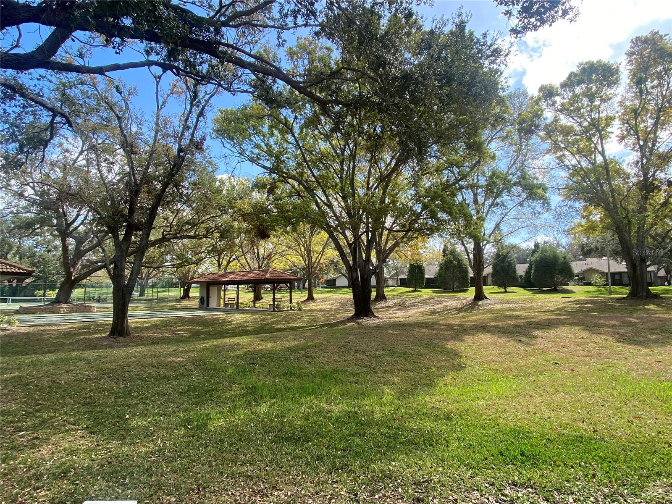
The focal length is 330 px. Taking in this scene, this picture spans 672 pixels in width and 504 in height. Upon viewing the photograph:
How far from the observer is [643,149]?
1850cm

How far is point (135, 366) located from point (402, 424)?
5281mm

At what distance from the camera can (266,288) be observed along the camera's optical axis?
6241 cm

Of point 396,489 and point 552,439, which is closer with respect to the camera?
point 396,489

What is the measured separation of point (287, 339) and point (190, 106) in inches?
329

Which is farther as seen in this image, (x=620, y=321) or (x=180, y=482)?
(x=620, y=321)

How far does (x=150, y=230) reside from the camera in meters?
11.5

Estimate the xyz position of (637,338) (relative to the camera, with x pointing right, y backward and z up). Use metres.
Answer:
(8.26, -9.05, -2.37)

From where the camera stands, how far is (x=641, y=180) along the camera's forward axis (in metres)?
18.7

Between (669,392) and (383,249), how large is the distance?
16664mm

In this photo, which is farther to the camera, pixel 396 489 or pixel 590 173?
pixel 590 173

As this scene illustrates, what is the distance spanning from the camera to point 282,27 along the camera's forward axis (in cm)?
634

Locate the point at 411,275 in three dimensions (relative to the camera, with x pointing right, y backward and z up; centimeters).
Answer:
(972, -4241, -304)

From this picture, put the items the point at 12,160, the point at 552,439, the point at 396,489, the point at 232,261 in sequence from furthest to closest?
the point at 232,261 > the point at 12,160 > the point at 552,439 > the point at 396,489

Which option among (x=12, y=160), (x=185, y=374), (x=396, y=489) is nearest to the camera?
(x=396, y=489)

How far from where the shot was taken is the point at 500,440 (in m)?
3.63

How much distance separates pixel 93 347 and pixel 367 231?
9970 millimetres

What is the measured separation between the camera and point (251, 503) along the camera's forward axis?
264 centimetres

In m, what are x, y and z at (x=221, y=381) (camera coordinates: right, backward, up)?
(-1.98, -5.73, -2.24)

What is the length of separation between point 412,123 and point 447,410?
5.66 meters

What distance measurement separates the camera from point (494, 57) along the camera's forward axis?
8.03m

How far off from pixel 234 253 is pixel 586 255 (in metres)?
45.3

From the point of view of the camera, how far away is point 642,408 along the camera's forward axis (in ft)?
14.9
